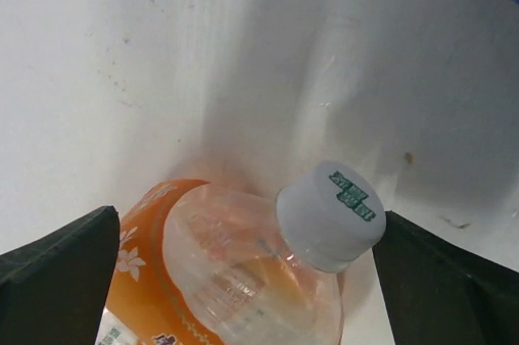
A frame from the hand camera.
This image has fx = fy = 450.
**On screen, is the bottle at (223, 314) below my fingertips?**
yes

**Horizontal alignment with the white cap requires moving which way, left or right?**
right

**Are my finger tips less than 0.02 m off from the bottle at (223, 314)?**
no

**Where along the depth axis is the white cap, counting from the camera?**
about 0.117 m

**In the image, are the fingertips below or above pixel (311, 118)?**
below

